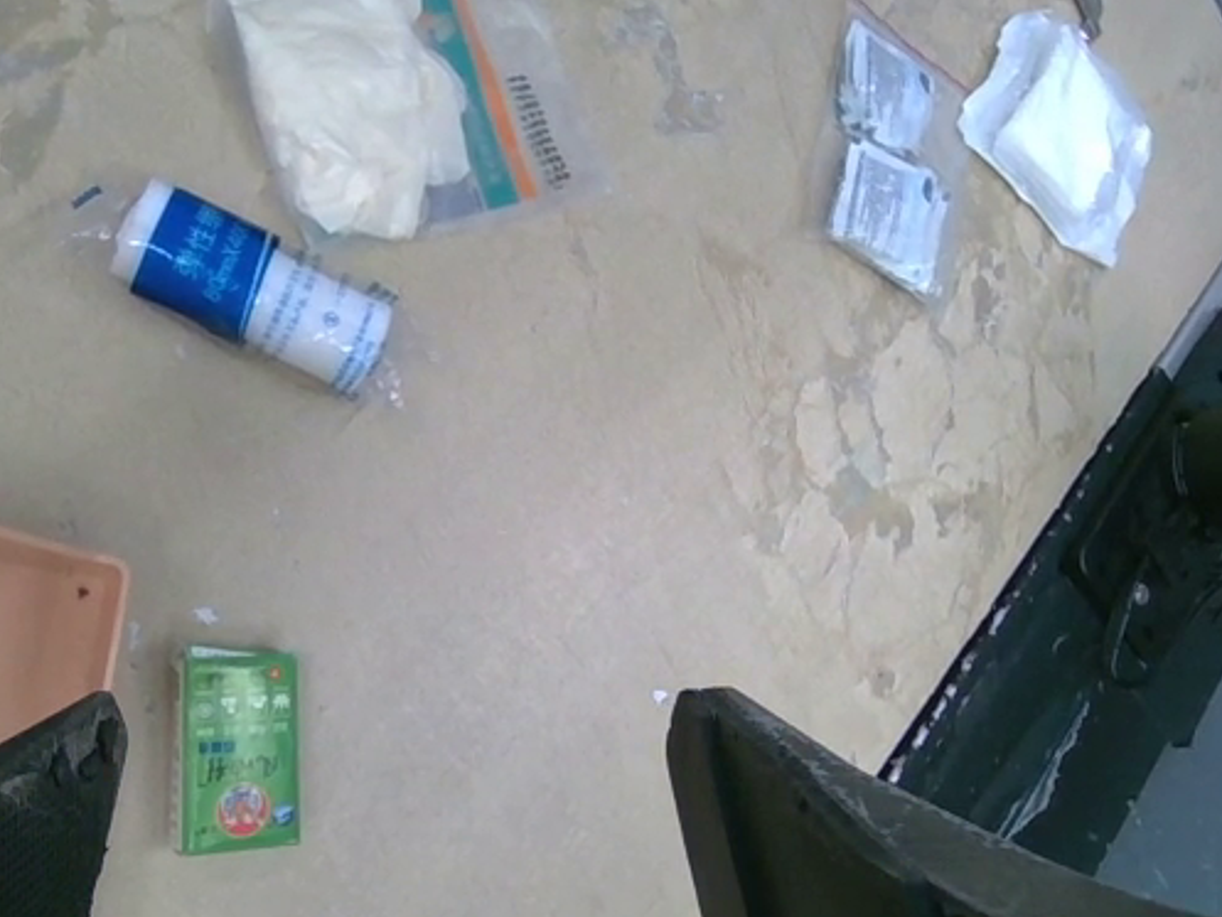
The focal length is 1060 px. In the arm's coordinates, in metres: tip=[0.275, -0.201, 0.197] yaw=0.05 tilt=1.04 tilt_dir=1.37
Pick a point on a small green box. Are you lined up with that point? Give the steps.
Small green box: pixel (237, 711)
Going straight down, the gripper lands at: (216, 706)
Error right in the image ≈ 0.006 m
Error up in the image ≈ -0.001 m
Image right, in the arm's axes = (cos(yaw), sin(yaw)) = (cos(0.05), sin(0.05)) = (0.999, 0.050)
Image up, in the arm's axes = (-sin(yaw), cos(yaw)) = (-0.050, 0.999)
Move = error right × image right + error up × image up = 0.006 × (0.999, 0.050) + (-0.001) × (-0.050, 0.999) = (0.006, -0.001) m
Target = tip + move = (0.275, -0.201) + (0.006, -0.001) = (0.281, -0.202) m
Length of the move = √(0.006² + (-0.001)²) = 0.006 m
Lined up (within 0.02 m)? 0.006 < 0.02, so yes
